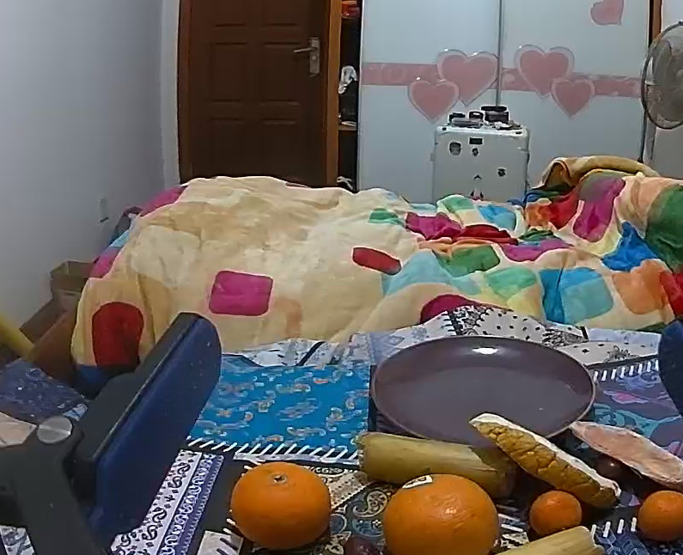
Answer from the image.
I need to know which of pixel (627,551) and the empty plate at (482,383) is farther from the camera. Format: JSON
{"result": "empty plate at (482,383)"}
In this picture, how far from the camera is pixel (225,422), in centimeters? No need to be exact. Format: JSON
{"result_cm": 45}
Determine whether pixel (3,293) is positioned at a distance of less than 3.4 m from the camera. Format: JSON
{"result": true}
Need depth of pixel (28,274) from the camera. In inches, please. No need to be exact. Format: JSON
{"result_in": 62}
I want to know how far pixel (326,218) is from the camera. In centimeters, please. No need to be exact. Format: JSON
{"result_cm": 108}
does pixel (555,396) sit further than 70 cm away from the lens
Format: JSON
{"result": false}
